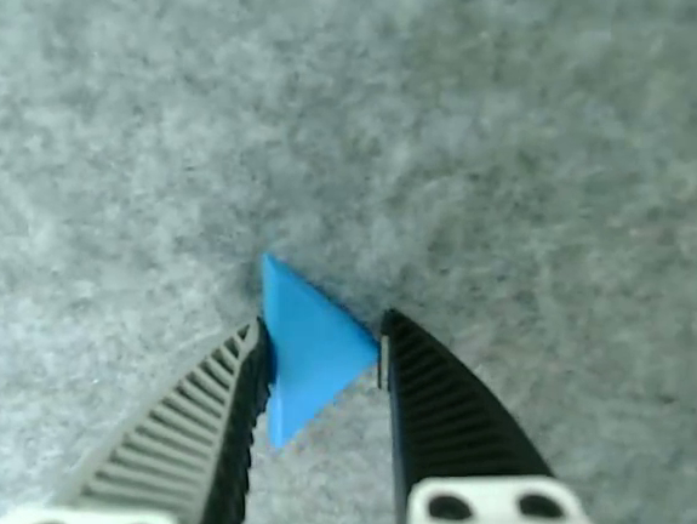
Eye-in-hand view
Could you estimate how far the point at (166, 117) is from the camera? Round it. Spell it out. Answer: four inches
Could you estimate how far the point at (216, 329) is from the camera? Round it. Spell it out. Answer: five inches
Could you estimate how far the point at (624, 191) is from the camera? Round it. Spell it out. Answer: four inches
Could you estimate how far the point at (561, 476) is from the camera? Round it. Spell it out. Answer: five inches
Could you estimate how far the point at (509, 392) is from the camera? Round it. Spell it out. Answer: five inches
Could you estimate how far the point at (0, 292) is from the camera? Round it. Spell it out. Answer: four inches
